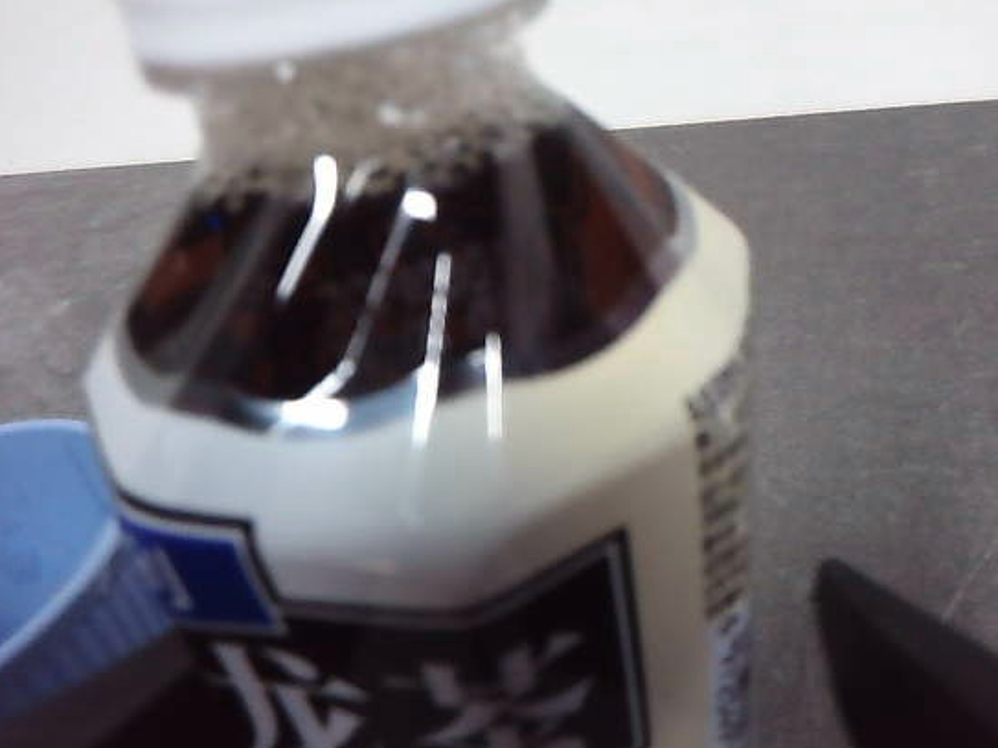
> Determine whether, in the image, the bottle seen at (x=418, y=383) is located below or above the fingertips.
above
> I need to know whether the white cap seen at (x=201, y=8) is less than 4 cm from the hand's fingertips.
no
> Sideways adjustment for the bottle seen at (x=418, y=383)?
left by 1.1 cm
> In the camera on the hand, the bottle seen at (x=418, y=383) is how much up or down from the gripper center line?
up by 5.0 cm
